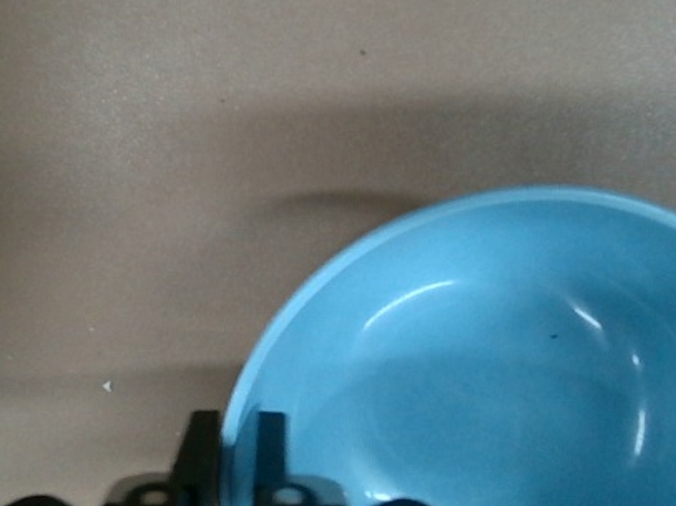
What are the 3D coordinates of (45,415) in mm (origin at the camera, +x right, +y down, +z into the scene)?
(-85, 48, 182)

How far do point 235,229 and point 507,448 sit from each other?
95 millimetres

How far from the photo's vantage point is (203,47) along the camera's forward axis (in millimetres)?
167

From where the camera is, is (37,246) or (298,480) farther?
(37,246)

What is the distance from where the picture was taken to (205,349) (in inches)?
7.17

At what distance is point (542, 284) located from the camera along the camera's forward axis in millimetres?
168

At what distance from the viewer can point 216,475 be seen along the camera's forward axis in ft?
0.465

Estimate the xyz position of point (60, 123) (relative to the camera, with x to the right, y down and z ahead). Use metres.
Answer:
(-0.075, -0.035, 0.167)

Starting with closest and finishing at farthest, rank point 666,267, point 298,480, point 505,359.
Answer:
point 298,480, point 666,267, point 505,359

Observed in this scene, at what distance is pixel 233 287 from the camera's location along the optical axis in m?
0.179

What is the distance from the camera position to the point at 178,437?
186 mm

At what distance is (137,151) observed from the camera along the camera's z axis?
0.170 metres

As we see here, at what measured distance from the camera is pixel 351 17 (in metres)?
0.169

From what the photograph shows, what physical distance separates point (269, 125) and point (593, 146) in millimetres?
88

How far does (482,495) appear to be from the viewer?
180mm

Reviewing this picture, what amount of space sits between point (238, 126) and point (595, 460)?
130mm

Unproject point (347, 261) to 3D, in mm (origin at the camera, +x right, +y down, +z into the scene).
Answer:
(2, 2, 140)

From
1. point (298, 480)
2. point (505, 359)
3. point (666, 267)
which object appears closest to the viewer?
point (298, 480)

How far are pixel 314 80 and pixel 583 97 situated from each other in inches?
2.86

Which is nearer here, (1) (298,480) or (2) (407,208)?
(1) (298,480)

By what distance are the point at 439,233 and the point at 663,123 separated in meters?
0.075

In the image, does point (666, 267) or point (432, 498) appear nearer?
point (666, 267)

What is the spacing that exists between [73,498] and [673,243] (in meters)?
0.174
